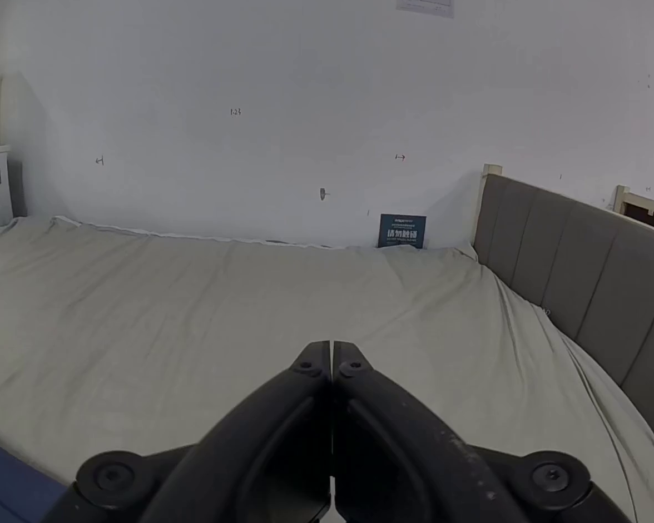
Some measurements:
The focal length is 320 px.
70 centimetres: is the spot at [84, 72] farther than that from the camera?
yes

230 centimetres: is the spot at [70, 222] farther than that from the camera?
no

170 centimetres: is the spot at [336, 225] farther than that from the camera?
no

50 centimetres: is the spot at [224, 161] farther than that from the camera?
yes

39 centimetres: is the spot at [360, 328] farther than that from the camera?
yes

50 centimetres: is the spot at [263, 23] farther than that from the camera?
yes

